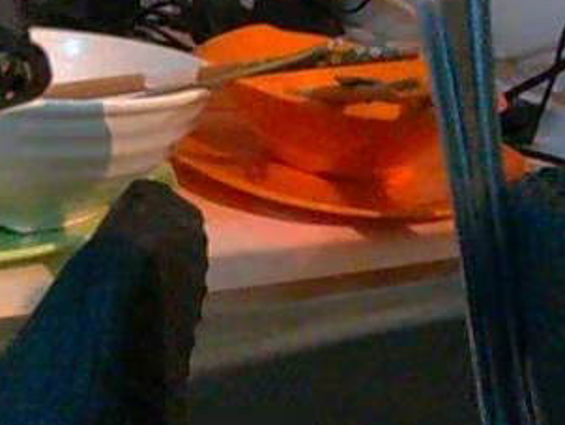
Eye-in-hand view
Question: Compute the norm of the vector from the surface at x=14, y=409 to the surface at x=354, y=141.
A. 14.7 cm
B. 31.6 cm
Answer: B

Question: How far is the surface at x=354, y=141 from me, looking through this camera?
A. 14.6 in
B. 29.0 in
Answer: A

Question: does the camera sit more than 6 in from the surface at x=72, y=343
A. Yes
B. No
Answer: B

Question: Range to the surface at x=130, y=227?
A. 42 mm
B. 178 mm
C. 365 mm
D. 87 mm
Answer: D

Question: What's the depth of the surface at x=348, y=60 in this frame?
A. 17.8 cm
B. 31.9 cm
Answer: B

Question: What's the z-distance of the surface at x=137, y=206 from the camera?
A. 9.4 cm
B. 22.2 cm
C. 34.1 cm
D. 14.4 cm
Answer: A

